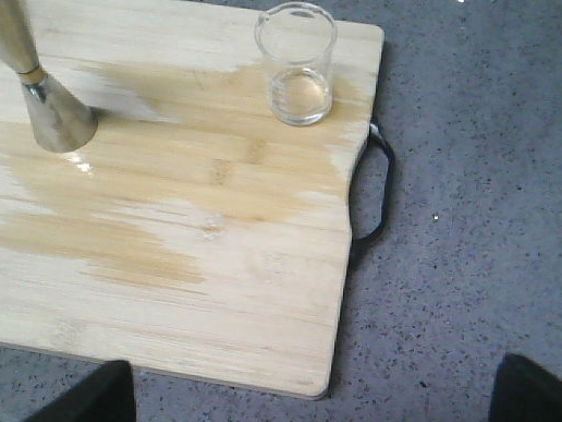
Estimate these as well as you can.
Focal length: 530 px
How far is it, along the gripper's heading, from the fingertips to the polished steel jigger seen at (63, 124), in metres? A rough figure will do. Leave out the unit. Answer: 0.25
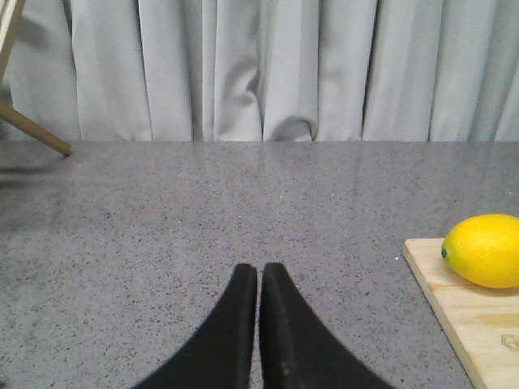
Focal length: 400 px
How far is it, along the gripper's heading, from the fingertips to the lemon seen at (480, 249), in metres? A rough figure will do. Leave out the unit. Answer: 0.20
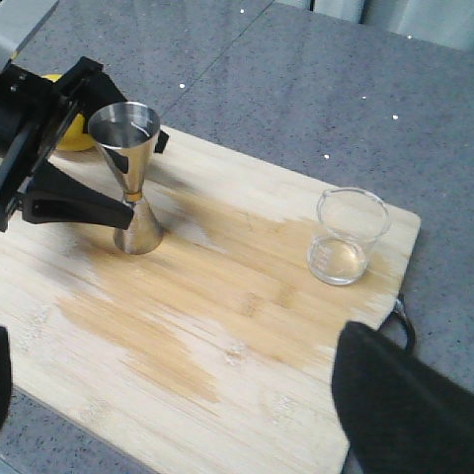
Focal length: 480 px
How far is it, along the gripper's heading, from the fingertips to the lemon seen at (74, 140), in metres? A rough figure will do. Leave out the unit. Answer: 0.33
